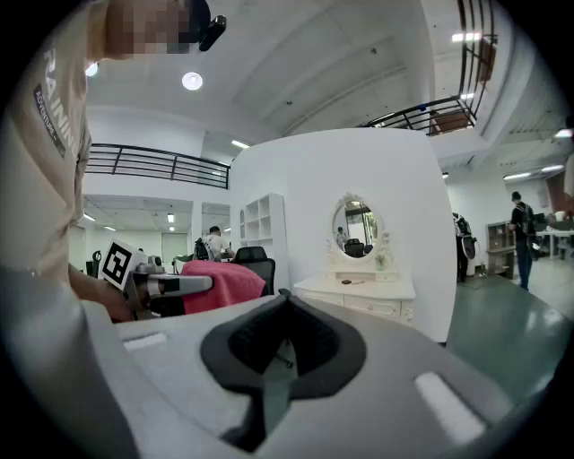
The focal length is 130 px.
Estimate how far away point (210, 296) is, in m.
0.20
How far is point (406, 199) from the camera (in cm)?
98.3
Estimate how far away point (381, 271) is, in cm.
100.6
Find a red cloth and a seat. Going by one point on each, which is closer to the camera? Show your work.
Red cloth: pixel (236, 284), depth ≈ 23.5 cm
Seat: pixel (254, 258), depth ≈ 153.5 cm
Comparison: 23.5 < 153.5
Closer: red cloth
